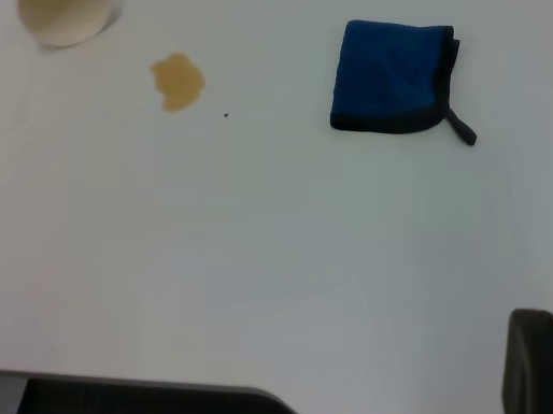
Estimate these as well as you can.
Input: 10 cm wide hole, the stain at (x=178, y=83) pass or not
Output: Yep
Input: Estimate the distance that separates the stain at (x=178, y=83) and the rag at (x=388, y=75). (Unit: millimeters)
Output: Roughly 198 mm
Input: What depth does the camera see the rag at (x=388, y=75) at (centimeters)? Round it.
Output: Roughly 60 cm
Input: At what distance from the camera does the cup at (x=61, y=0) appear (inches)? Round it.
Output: Roughly 25 in
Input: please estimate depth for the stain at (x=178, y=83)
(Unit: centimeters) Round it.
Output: Roughly 62 cm
